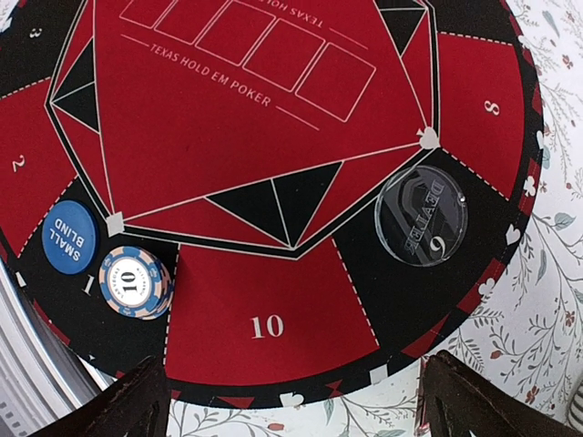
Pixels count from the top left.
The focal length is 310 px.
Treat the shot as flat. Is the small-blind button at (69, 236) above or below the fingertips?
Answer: above
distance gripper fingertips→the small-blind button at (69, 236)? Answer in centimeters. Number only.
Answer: 17
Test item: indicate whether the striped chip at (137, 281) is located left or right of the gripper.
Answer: left
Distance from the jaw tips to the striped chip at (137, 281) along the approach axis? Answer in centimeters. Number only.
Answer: 6
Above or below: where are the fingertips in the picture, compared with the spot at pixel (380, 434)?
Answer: above
